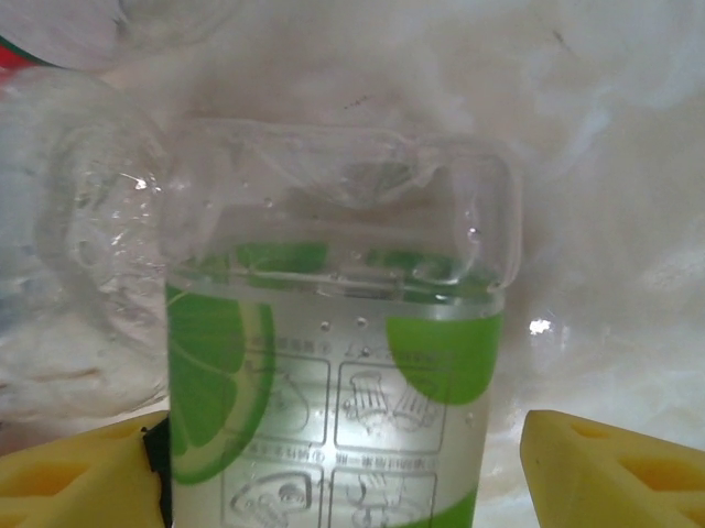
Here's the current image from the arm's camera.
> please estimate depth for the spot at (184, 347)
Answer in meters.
About 0.063 m from the camera.
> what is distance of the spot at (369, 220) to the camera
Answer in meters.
Estimated at 0.100 m.
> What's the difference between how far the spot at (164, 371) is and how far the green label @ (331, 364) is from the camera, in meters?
Roughly 0.067 m.
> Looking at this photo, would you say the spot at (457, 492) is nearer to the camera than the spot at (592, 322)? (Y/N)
Y
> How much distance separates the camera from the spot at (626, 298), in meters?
Estimated at 0.111 m.
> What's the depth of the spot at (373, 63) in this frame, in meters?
The spot at (373, 63) sits about 0.104 m away.
